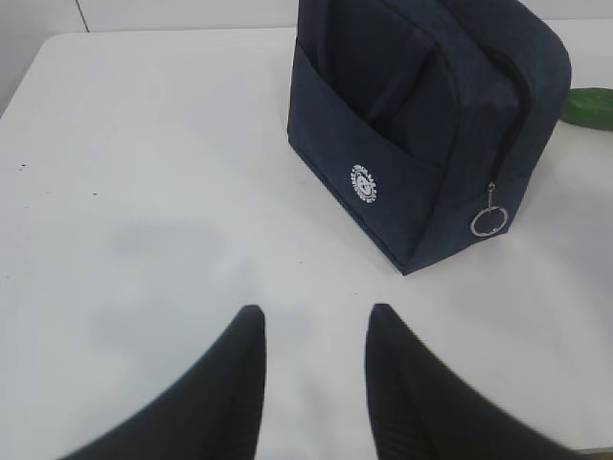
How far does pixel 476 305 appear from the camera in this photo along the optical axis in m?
0.384

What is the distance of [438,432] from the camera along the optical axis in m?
0.067

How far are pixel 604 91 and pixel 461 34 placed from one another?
343 millimetres

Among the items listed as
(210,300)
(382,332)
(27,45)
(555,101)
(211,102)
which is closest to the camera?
(382,332)

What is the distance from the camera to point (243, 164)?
489 millimetres

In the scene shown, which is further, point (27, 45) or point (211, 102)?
point (27, 45)

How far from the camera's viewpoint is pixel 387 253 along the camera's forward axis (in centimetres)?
40.8

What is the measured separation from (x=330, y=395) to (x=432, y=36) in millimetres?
248

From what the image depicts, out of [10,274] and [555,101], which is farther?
[10,274]

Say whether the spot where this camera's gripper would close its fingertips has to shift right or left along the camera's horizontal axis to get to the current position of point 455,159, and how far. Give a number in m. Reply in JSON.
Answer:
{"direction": "right", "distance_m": 0.094}

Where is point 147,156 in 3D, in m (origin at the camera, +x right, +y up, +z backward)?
(-0.167, 0.061, -0.496)

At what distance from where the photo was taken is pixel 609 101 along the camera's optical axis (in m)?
0.526

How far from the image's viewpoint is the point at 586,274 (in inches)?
15.96

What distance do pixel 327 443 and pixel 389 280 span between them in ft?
0.456

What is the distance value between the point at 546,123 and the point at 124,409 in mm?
351

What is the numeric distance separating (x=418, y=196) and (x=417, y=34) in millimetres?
110

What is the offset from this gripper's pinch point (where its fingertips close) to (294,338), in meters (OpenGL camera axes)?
(-0.012, -0.064, -0.243)

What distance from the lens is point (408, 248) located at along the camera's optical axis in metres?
0.376

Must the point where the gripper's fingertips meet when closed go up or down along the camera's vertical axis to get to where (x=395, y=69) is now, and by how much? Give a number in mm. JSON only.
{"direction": "up", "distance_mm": 128}

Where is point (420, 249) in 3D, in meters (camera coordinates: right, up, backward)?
(0.089, -0.028, -0.372)

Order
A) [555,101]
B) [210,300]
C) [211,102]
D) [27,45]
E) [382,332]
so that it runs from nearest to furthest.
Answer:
[382,332] → [555,101] → [210,300] → [211,102] → [27,45]

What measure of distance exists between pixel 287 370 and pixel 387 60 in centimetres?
23.0

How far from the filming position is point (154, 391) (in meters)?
0.338

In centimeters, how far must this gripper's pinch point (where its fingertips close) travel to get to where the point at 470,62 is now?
23.0

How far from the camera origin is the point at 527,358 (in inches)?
14.02

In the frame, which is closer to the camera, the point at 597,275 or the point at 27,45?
the point at 597,275

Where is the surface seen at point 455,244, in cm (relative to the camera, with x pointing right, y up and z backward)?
(12.1, -2.5, -38.5)
